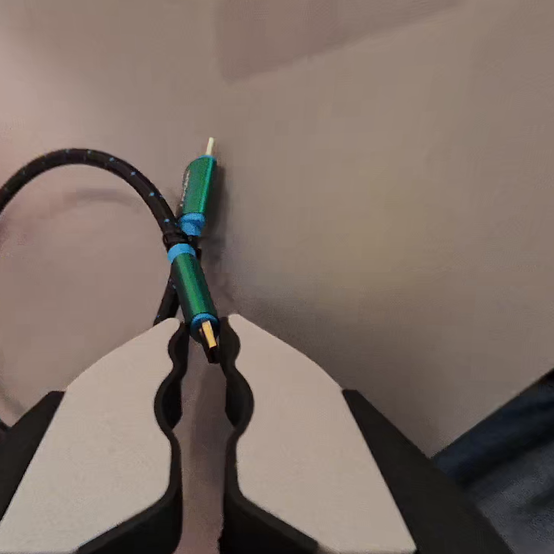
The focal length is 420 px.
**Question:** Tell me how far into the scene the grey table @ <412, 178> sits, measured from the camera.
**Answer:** Looks like 161 mm.

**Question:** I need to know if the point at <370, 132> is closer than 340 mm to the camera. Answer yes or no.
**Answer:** Yes.

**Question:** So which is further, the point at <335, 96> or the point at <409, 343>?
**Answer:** The point at <335, 96>, it's more distant.

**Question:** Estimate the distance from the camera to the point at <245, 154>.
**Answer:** 183 mm from the camera.

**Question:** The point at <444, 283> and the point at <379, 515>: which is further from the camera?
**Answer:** The point at <444, 283>, it's more distant.

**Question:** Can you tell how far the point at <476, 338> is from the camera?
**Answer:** Somewhere near 140 mm.

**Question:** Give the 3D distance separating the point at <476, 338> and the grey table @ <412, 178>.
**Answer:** Somewhere around 58 mm.

